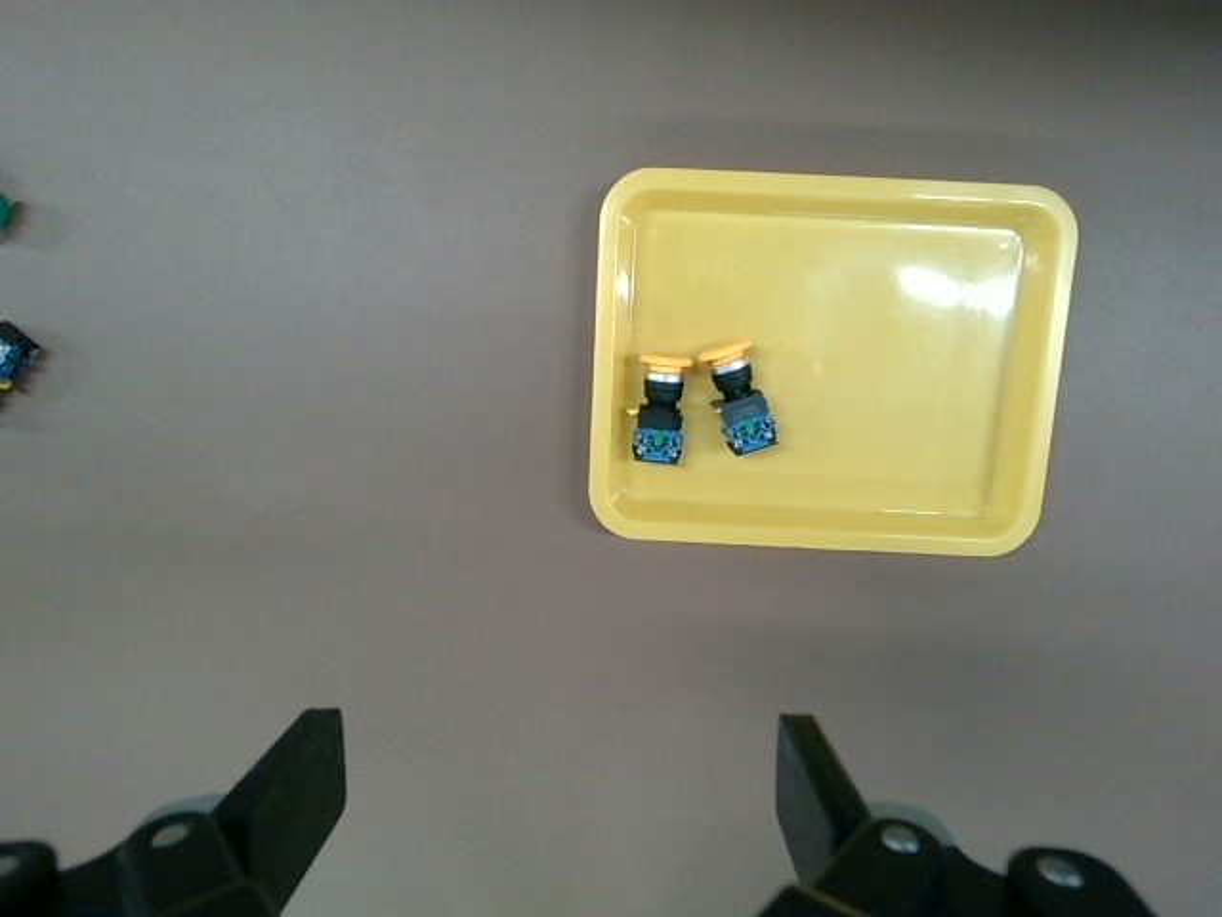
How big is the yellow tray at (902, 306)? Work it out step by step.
True size ≈ 33.6 cm
Edge pixels: (594, 350), (1058, 373)
Size in the image = √((1058 − 594)² + (373 − 350)²) = 465 px
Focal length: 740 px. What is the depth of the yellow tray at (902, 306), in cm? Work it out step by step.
Depth = focal length × true size / size in the image = 740 × 33.6 / 465 = 53.5 cm
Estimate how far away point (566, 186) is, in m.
0.542
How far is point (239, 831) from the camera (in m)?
0.113
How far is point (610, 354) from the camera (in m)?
0.539
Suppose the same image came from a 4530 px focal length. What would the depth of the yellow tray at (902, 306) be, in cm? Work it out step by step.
Depth = focal length × true size / size in the image = 4530 × 33.6 / 465 = 327.3 cm
